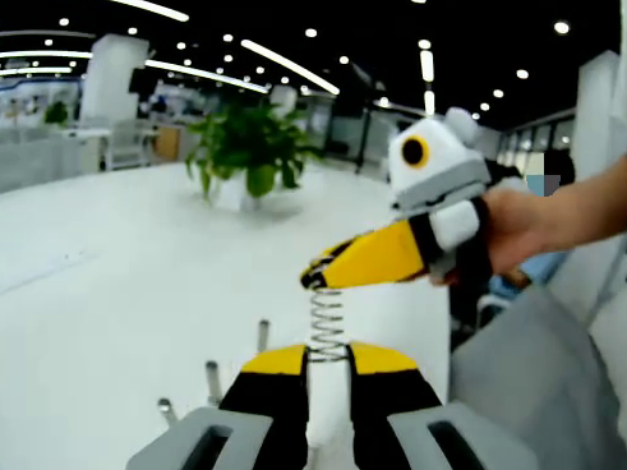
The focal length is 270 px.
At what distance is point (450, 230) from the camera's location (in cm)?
13.1

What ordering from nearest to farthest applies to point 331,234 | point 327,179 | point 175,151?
1. point 331,234
2. point 327,179
3. point 175,151

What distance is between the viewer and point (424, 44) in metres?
3.060

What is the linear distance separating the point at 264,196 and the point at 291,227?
27.3cm

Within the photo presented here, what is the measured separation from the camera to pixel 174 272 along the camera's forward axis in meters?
0.396

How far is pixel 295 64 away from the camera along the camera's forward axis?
4.719 m

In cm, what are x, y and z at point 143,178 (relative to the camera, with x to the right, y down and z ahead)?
(-62.7, -19.9, 84.1)

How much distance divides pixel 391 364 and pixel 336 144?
18.294 ft

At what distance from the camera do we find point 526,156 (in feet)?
12.095

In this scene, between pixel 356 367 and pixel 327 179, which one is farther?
pixel 327 179

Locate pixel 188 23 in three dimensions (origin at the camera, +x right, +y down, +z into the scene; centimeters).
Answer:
(-230.5, -373.1, 336.5)

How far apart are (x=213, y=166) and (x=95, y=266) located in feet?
1.305

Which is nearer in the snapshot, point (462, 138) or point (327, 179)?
point (462, 138)

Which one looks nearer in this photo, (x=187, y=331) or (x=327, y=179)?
(x=187, y=331)

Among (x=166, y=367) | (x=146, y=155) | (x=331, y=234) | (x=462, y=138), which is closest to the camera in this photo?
(x=462, y=138)

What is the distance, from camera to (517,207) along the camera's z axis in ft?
0.565

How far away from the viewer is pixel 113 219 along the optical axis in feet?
1.655

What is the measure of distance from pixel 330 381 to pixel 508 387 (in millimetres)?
204

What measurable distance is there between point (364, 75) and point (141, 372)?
84.23 inches

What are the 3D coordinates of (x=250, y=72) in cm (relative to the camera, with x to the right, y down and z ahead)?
(-140.8, -354.6, 506.4)

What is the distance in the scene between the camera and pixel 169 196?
0.726 m

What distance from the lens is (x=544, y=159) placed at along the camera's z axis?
3.073 meters

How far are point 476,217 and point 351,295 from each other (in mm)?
331
